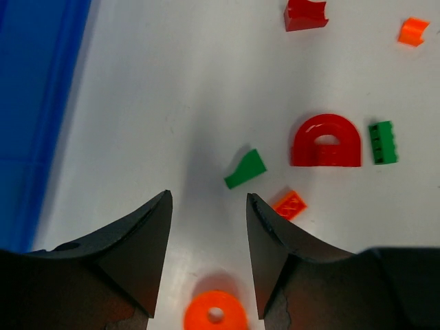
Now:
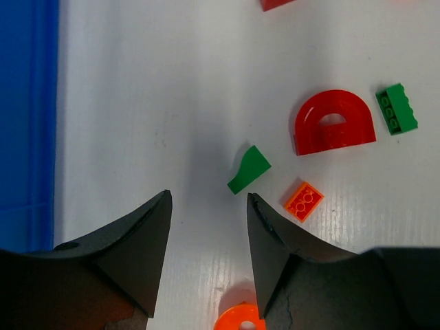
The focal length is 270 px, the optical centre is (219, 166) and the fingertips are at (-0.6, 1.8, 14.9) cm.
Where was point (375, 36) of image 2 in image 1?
[377, 76]
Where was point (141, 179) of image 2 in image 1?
[144, 158]
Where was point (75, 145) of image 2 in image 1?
[85, 115]
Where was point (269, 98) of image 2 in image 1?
[276, 109]
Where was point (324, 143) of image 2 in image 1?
[317, 159]
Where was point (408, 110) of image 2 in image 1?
[391, 145]
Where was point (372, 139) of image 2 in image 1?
[358, 164]
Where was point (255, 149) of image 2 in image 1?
[255, 152]
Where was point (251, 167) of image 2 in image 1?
[248, 167]
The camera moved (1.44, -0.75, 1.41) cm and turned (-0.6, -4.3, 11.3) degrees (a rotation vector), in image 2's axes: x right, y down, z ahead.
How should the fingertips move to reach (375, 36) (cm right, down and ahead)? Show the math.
Match in image 1: (377, 76)
Lens distortion: small
Without the rotation = (377, 76) rotated by (0.6, 4.3, -11.3) degrees = (384, 36)
Disparity in x = 384 - 375 = 9 px, too small to triangulate
Depth by eye ≈ 18.8 cm
Right of the camera ≈ 11.1 cm
Down from the camera ≈ -9.2 cm
From the fingertips = (right, down, depth) - fingertips = (11.1, -9.2, 18.8) - (-0.6, 1.8, 14.9) = (11.7, -11.0, 3.9) cm
Between the fingers? no
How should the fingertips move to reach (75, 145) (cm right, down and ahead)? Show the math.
Match in image 1: (85, 115)
Lens distortion: small
Without the rotation = (85, 115) rotated by (0.6, 4.3, -11.3) degrees = (102, 138)
Disparity in x = 102 - 75 = 27 px
Pixels from centre = 102 - 219 = -117 px
Depth = (focal length * move right - pixels from centre * move ahead) / disparity = (270 * 1.44 - (-117) * 1.41) / 27 = (388.8 - (-164.97)) / 27 = 553.77 / 27 = 20.5 cm
Right of the camera = (x - centre x) * depth / focal length = (75 - 219) * 20.5 / 270 = -10.9 cm
Down from the camera = (y - centre y) * depth / focal length = (145 - 166) * 20.5 / 270 = -1.6 cm
From the fingertips = (right, down, depth) - fingertips = (-10.9, -1.6, 20.5) - (-0.6, 1.8, 14.9) = (-10.3, -3.4, 5.6) cm
Between the fingers? no
